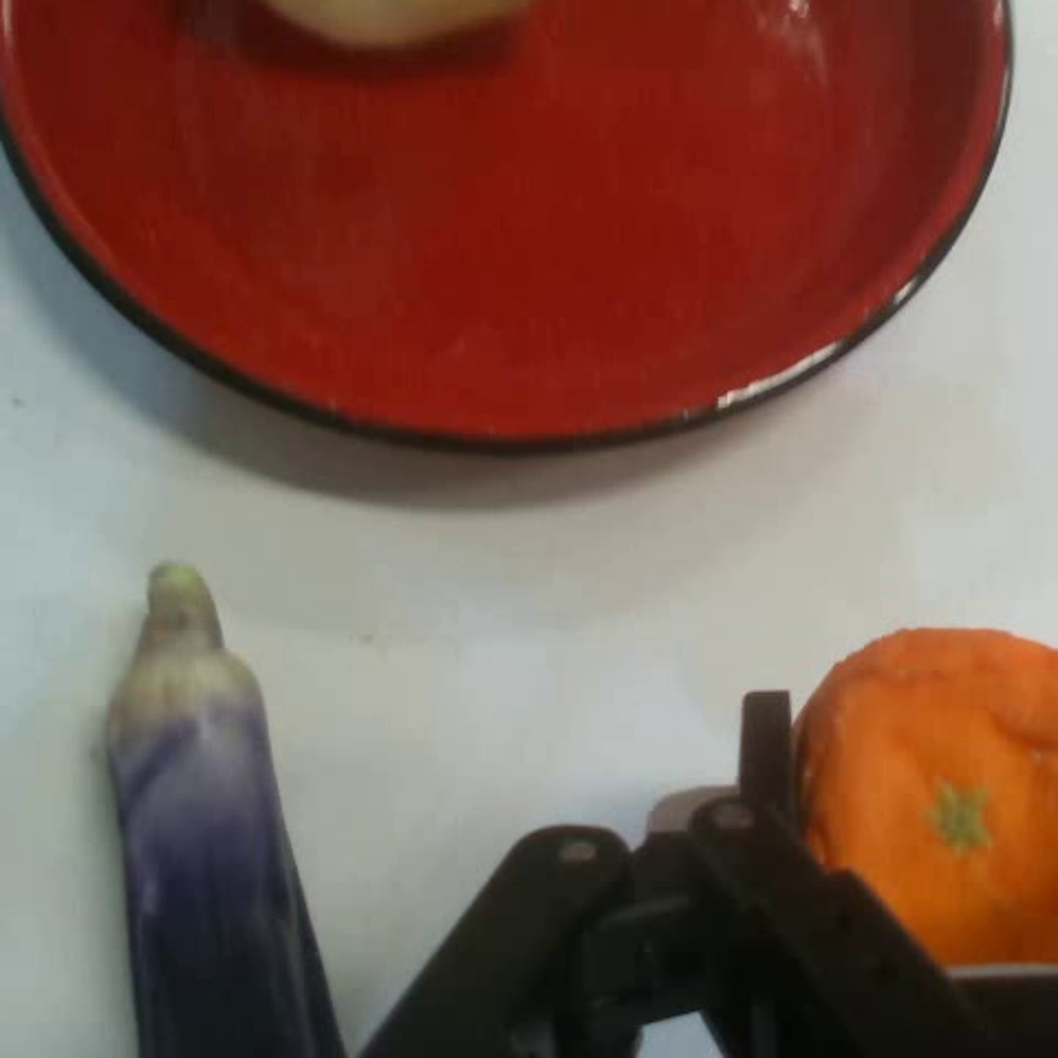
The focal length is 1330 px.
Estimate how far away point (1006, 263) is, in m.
0.357
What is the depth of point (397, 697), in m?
0.301
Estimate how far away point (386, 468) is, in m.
0.316
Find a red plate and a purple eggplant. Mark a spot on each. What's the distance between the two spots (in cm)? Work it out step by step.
Red plate: at (580, 221), depth ≈ 33.8 cm
Purple eggplant: at (228, 968), depth ≈ 25.7 cm
Offset in the image plane ≈ 17.3 cm
Depth offset = 33.8 − 25.7 = 8.1 cm
Total distance = √(offset in the image plane² + depth offset²) = √(17.3² + 8.1²) = 19.1 cm
